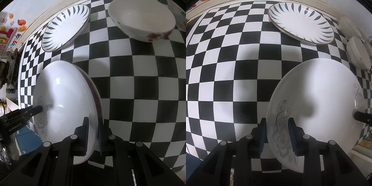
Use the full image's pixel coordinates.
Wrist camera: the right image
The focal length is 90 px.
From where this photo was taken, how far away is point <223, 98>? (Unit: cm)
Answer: 14.3 centimetres.
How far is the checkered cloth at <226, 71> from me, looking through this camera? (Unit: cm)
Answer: 14.6 centimetres.
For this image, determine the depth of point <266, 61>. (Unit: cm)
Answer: 15.9 centimetres.
